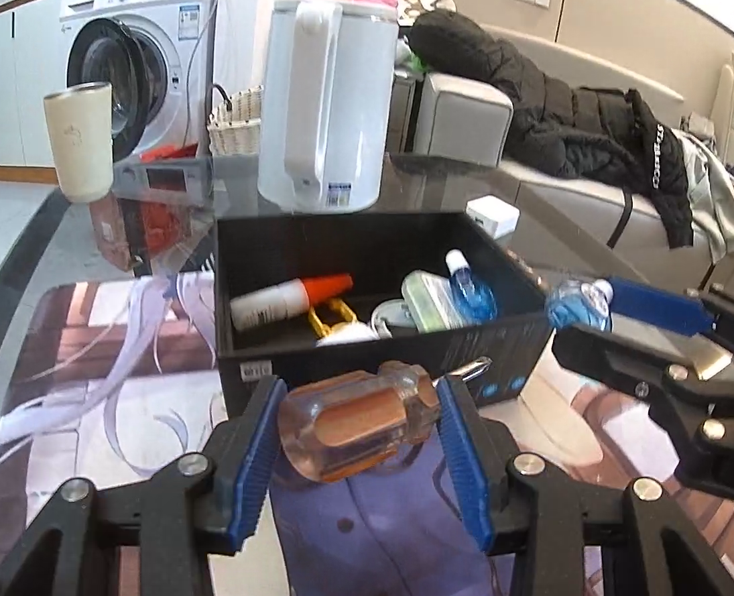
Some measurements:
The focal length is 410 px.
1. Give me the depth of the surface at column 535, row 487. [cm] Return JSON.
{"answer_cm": 7.1}
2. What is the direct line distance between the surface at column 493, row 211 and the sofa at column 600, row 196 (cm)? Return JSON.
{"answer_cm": 71.1}
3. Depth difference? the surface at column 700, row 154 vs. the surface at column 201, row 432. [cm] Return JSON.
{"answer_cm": 73.3}
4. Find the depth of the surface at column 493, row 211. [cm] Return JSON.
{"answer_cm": 43.7}
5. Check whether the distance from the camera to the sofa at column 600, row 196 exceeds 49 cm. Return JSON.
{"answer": true}
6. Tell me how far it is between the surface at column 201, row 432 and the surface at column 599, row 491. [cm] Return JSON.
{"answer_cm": 18.9}
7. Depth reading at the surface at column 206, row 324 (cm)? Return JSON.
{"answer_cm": 26.4}
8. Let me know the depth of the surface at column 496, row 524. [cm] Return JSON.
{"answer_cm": 6.8}
